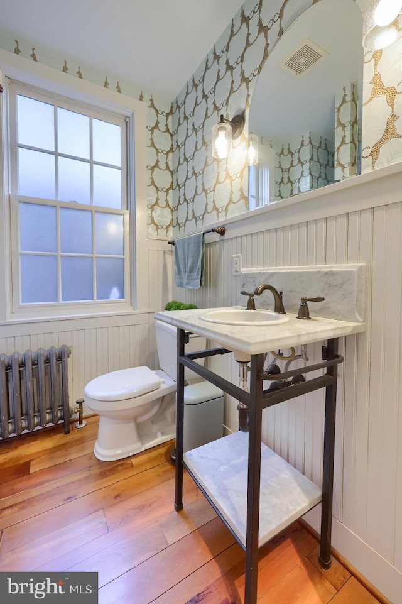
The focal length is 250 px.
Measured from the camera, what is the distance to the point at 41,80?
65.5 inches

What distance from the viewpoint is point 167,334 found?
1600mm

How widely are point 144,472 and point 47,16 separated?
2.62 meters

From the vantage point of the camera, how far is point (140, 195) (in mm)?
2021

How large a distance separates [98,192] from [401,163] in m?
1.95

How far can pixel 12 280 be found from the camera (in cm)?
169

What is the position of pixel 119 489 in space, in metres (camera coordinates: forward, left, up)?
(1.23, 0.40, -0.92)

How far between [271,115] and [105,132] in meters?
1.44

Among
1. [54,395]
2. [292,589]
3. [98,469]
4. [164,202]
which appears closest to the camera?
[292,589]

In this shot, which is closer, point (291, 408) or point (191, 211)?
point (291, 408)

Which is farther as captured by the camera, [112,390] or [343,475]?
[112,390]

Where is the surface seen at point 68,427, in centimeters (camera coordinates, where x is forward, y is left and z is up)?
(168, 89, -85)

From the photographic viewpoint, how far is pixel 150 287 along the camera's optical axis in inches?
83.8

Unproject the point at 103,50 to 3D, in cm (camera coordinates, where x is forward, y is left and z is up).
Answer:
(165, 64, 166)

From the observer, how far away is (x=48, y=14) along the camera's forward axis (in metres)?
1.42

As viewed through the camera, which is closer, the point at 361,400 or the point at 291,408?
the point at 361,400

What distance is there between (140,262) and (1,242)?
90 cm

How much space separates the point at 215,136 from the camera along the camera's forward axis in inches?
56.8

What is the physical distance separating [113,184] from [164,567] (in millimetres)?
2317

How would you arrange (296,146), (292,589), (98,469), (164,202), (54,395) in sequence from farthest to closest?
1. (164,202)
2. (54,395)
3. (98,469)
4. (296,146)
5. (292,589)

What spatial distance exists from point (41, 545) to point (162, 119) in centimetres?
275

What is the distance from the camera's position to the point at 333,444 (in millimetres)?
842

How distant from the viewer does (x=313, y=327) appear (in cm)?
75
